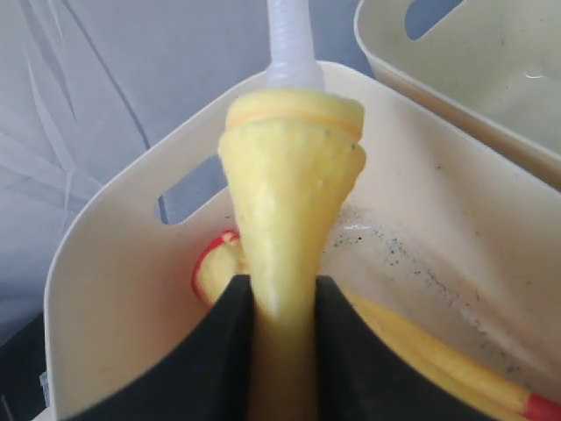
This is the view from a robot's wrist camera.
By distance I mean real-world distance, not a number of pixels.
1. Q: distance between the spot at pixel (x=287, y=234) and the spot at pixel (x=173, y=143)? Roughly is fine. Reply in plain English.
They're about 6 in apart.
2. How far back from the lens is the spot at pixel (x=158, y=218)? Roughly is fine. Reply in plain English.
I'd say 10 in.
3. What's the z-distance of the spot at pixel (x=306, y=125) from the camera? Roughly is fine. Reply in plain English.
Maybe 4 in.
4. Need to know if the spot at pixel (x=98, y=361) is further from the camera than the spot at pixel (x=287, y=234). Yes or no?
yes
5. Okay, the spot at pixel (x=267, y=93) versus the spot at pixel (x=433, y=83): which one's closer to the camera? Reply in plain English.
The spot at pixel (x=267, y=93), by the look of it.
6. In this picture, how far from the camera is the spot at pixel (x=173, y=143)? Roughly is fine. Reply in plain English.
Close to 9 in.
